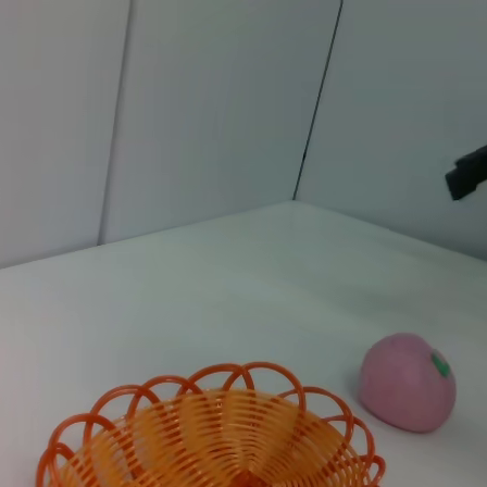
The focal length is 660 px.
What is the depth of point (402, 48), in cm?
85.8
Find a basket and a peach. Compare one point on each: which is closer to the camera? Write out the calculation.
Basket: at (211, 458), depth ≈ 33.8 cm
Peach: at (408, 382), depth ≈ 41.2 cm
Compare the depths: 33.8 < 41.2
Closer: basket
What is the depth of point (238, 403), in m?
0.36
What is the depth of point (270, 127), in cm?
82.4
